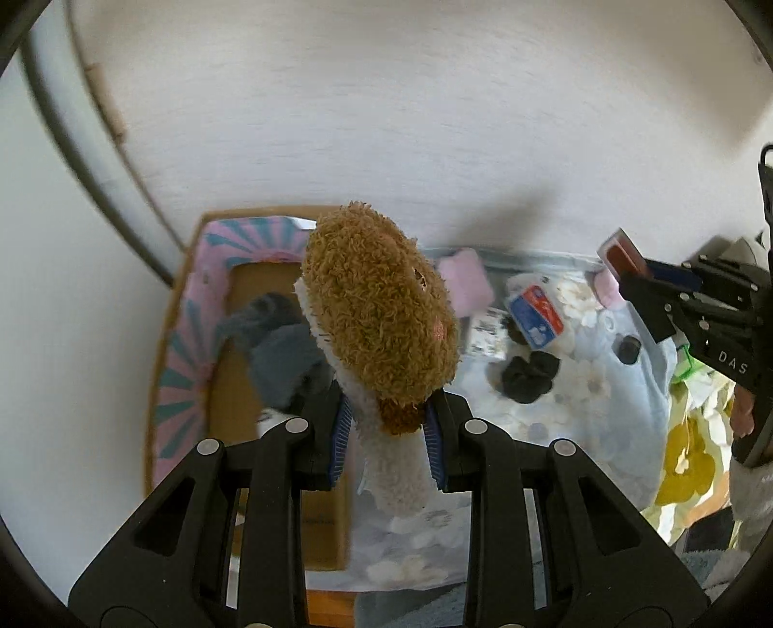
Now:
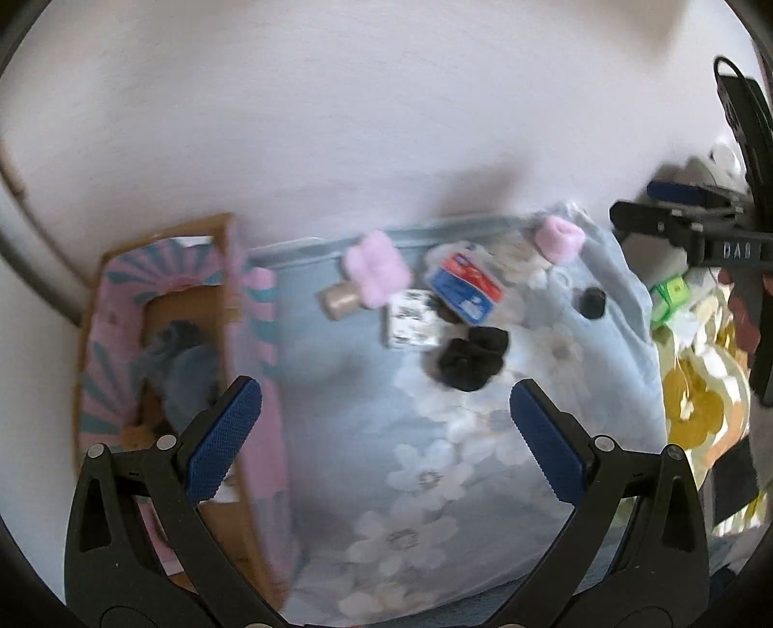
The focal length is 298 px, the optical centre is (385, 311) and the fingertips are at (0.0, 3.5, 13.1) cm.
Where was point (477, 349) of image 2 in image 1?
[534, 370]
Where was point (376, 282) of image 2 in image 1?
[464, 295]
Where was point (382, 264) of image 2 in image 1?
[472, 280]
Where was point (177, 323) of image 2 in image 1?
[273, 296]
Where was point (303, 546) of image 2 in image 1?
[356, 513]
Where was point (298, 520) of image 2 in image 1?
[357, 489]
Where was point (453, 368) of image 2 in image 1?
[513, 382]
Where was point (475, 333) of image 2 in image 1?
[535, 356]
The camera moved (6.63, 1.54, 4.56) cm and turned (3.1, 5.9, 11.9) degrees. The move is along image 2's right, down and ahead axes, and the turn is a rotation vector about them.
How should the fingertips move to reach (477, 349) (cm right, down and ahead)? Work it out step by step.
In image 1: (534, 370)
Lens distortion: too large to triangulate
Estimated depth ≈ 28.6 cm
Right of the camera ≈ 9.2 cm
Down from the camera ≈ 3.8 cm
From the fingertips = (right, down, depth) - fingertips = (9.2, 3.8, 28.6) - (0.0, 3.5, 13.1) = (9.2, 0.3, 15.5) cm
Would closing now pinch that exact spot? no
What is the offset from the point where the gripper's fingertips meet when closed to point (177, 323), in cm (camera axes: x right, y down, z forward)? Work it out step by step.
In image 1: (273, 296)
Lens distortion: too large to triangulate
Estimated depth ≈ 25.4 cm
Right of the camera ≈ -21.6 cm
Down from the camera ≈ 1.2 cm
From the fingertips = (right, down, depth) - fingertips = (-21.6, 1.2, 25.4) - (0.0, 3.5, 13.1) = (-21.6, -2.3, 12.3) cm
Would closing now pinch that exact spot? no
